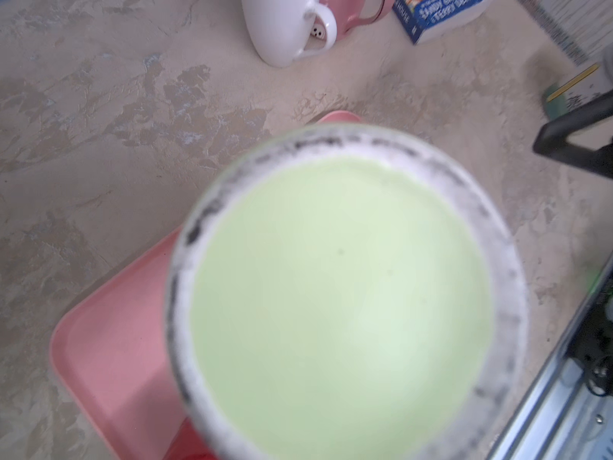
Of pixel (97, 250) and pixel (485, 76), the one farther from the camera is pixel (485, 76).
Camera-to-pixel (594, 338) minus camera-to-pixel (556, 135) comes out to 18.0 centimeters.
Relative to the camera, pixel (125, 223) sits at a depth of 27.1 centimeters.
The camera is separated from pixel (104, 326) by 25.1 centimeters.
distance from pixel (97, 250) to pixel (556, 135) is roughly 36.9 centimeters
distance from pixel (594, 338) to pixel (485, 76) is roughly 35.2 centimeters
